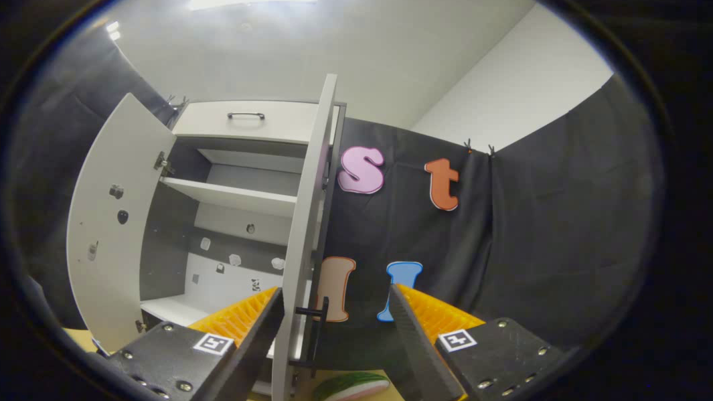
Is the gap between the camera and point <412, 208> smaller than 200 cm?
yes

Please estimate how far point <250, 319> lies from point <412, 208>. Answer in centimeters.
80.7

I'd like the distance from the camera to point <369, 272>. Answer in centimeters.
76.6

